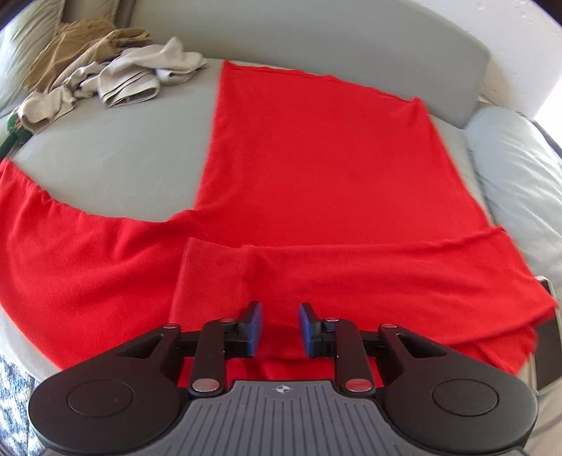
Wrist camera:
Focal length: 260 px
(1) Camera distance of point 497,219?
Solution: 34 centimeters.
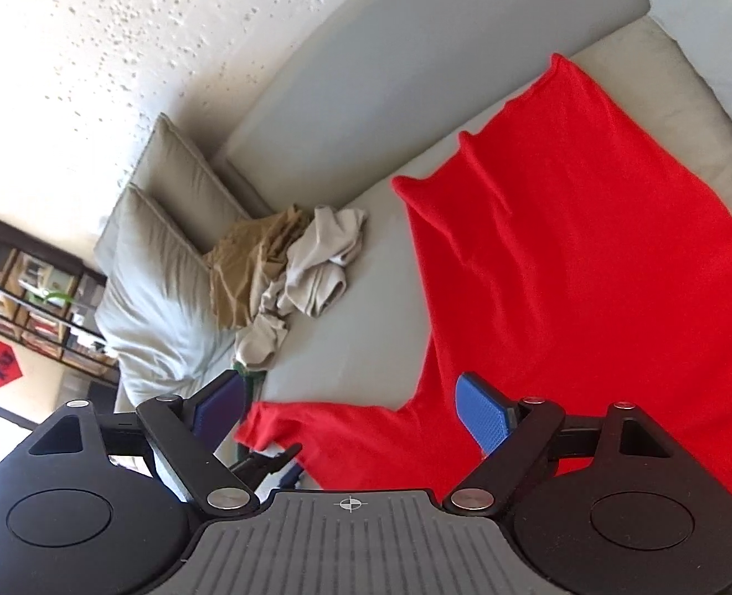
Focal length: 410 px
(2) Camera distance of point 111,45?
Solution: 69 centimeters.
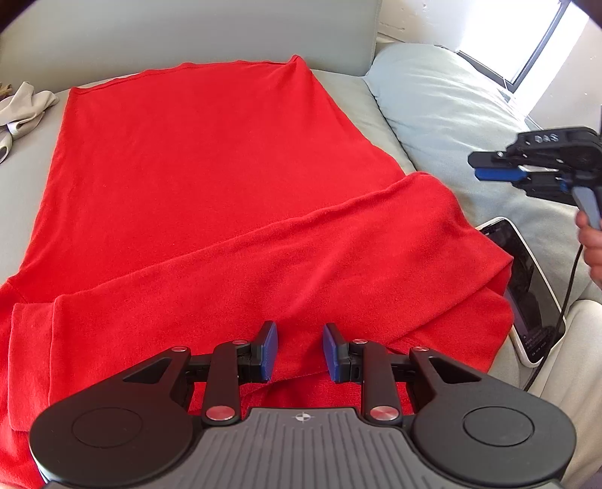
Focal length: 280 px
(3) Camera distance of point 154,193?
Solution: 21 centimeters.
